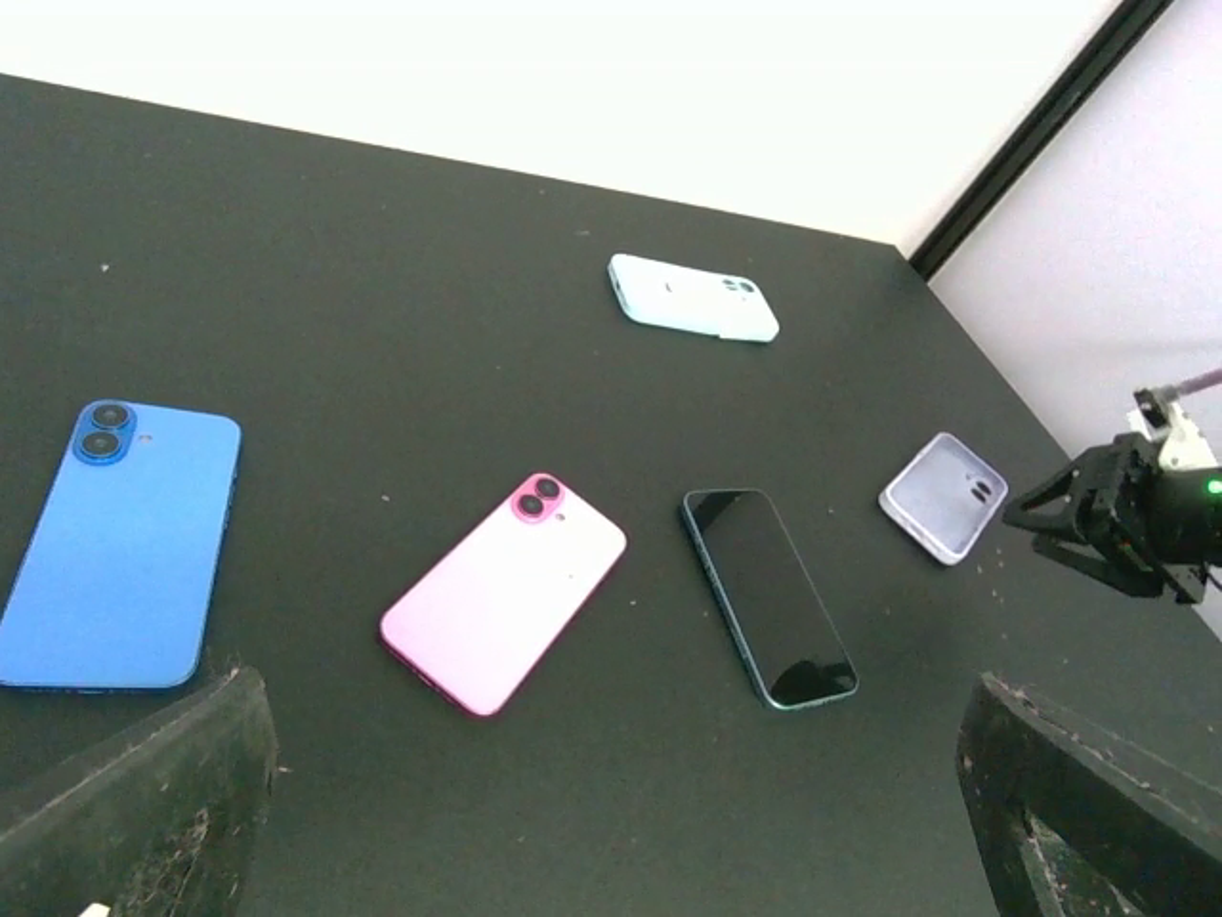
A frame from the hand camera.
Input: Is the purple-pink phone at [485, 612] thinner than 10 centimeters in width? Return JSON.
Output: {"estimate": true}
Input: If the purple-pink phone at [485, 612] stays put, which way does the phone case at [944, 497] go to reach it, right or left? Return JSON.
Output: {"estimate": "left"}
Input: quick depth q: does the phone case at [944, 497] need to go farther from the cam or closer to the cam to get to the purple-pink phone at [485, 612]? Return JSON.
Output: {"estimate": "closer"}
